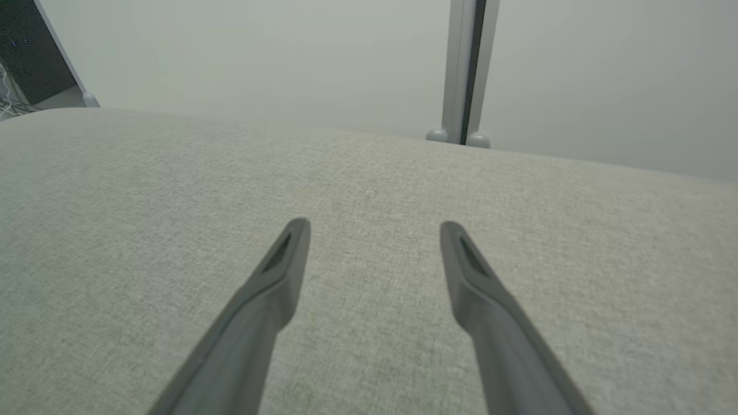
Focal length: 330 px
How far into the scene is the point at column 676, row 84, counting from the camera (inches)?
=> Looks like 16 in.
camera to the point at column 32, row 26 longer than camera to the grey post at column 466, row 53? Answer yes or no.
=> Yes.
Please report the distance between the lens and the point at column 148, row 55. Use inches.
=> Depth: 29 in.
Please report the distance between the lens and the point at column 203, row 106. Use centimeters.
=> About 76 cm.
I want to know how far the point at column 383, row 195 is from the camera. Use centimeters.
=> Roughly 22 cm.
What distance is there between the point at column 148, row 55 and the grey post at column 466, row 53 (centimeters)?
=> Roughly 69 cm in a straight line.
